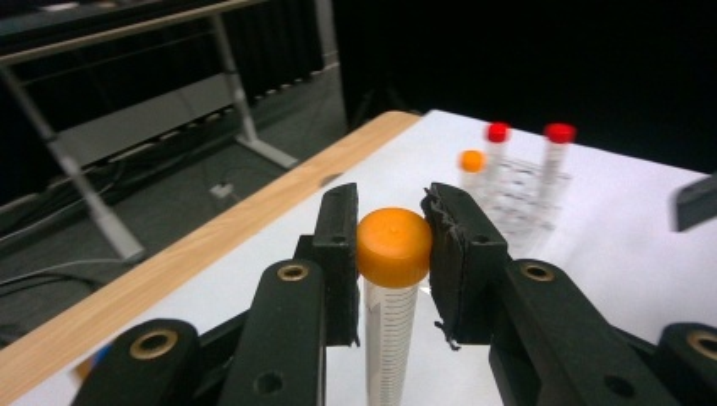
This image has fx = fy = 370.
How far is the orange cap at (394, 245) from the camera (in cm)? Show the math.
Real size ~ 2.0 cm
Edge pixels: (394, 208), (394, 286)
Size in the image = 286 - 208 = 78 px
Depth = focal length * real size / size in the image = 370 * 2.0 / 78 = 9.5 cm
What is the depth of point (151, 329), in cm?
6.1
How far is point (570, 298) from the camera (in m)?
0.06
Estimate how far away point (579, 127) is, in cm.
93.7
